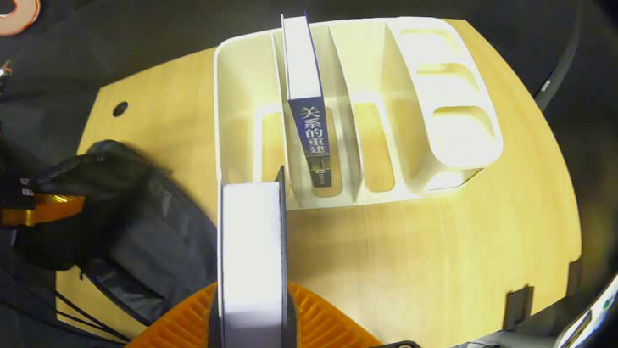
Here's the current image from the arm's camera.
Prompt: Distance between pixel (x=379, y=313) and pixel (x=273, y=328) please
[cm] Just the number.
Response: 29.0

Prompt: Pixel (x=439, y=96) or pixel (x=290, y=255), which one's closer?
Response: pixel (x=439, y=96)

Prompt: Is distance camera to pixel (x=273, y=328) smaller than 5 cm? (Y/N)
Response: N

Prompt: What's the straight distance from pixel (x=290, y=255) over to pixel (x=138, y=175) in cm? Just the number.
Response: 28.5

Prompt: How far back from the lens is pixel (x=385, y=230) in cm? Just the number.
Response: 38.5

